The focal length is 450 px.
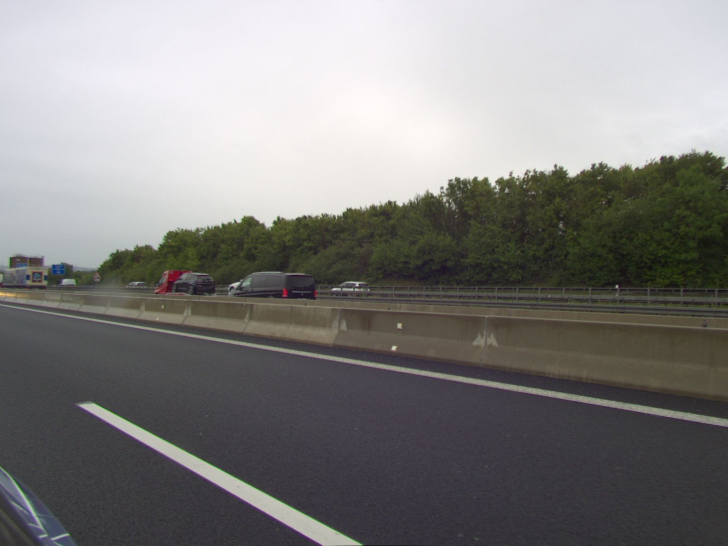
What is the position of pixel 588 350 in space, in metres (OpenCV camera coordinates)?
(3.13, 1.05, 6.18)

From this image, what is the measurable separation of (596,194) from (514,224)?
924 centimetres

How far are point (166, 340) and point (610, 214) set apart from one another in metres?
38.2

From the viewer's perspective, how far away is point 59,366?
327 inches

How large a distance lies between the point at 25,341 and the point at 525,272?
41.5 meters

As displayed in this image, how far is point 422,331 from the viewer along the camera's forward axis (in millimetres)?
8248

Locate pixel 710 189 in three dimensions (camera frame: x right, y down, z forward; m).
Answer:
(26.44, -6.24, 33.52)

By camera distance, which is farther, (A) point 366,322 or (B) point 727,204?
(B) point 727,204

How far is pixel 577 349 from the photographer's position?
636 centimetres

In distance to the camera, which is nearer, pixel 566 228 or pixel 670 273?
pixel 670 273

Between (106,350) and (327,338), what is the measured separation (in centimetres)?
471

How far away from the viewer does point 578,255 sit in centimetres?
4050

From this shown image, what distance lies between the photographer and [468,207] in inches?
2044

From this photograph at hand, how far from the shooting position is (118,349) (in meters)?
10.0

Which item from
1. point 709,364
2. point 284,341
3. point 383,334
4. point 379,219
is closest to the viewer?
point 709,364

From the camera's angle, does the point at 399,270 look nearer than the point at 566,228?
No

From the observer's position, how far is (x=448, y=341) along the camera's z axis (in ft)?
25.6

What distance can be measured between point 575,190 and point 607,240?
26.8 ft

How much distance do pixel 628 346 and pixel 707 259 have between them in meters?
38.0

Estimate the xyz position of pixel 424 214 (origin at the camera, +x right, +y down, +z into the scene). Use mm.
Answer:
(7432, -7034, 55435)

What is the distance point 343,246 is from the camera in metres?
67.0

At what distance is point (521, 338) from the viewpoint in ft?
22.8

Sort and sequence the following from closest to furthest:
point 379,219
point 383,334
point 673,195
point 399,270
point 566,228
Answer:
point 383,334 → point 673,195 → point 566,228 → point 399,270 → point 379,219
